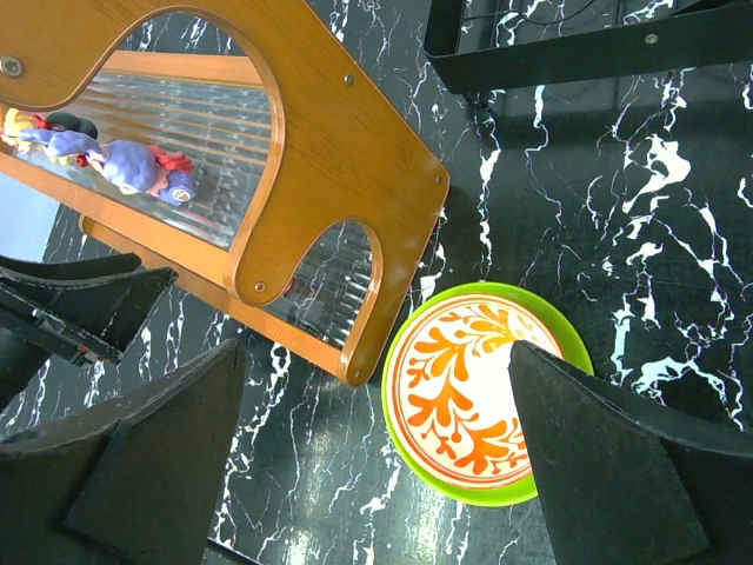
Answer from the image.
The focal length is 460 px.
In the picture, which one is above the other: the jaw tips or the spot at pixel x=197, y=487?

The jaw tips

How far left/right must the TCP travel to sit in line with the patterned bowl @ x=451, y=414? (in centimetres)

5.0 cm right

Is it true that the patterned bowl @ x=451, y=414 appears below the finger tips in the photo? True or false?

True

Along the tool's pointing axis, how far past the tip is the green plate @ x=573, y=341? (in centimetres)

About 7.9 cm

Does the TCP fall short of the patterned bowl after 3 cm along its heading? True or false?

True

